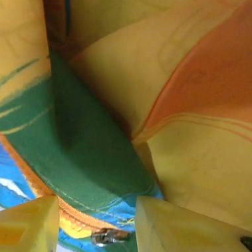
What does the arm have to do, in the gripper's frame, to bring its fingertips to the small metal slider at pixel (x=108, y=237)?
6 mm to the right; 35 mm down; 16 mm forward
